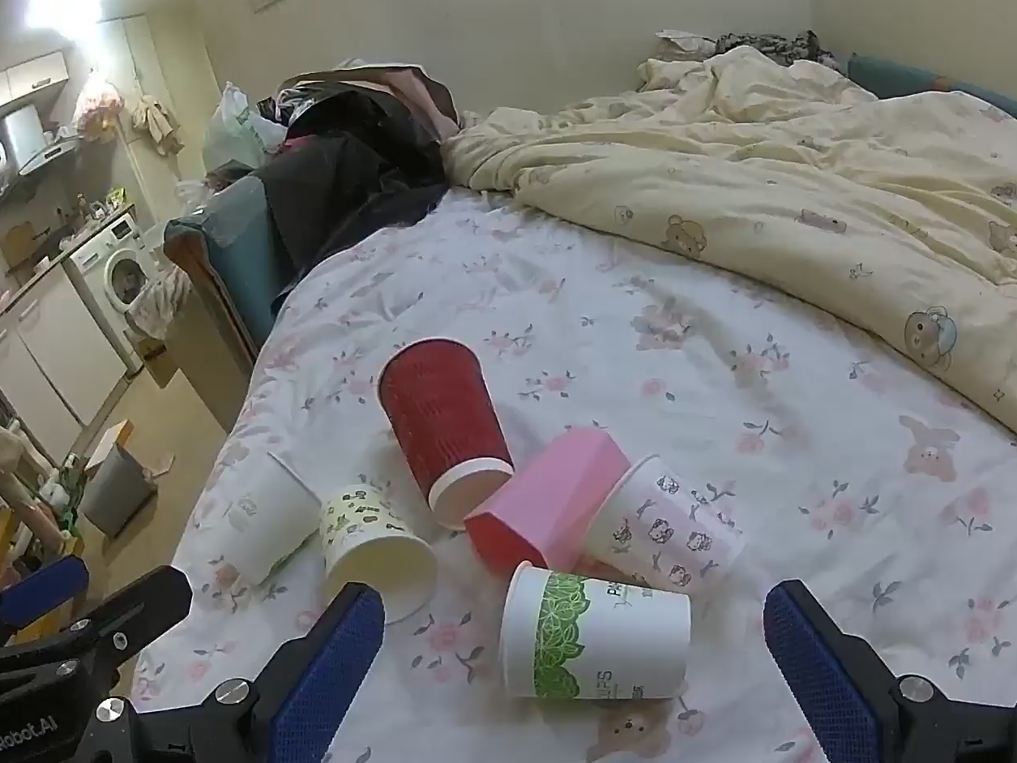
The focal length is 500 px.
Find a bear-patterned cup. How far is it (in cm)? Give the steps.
Location: (654, 529)
Edge pixels: (610, 495), (719, 582)
Apparent size = √((719 − 610)² + (582 − 495)²) = 139 px
Actual size ≈ 7.0 cm
Distance from the camera = focal length × actual size ÷ apparent size = 500 × 7.0 ÷ 139 = 25.2 cm
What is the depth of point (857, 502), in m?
0.282
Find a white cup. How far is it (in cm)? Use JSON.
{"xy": [577, 639], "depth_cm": 20.3}
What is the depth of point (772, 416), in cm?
35.2
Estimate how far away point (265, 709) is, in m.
0.064
